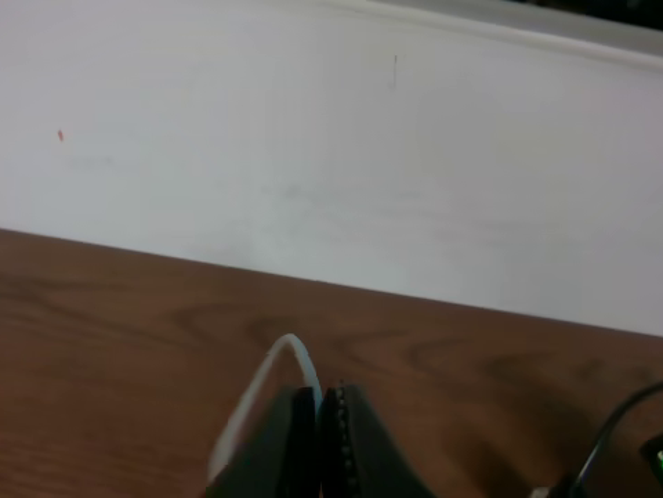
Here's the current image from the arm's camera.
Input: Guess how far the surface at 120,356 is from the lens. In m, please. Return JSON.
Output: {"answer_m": 0.499}
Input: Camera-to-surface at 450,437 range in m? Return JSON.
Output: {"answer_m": 0.501}
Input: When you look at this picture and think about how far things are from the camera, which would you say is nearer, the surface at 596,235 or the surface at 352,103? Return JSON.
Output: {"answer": "surface at 352,103"}
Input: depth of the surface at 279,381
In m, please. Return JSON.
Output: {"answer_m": 0.514}
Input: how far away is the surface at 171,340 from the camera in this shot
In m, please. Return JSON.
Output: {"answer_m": 0.527}
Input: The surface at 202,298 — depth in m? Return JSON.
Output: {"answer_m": 0.582}
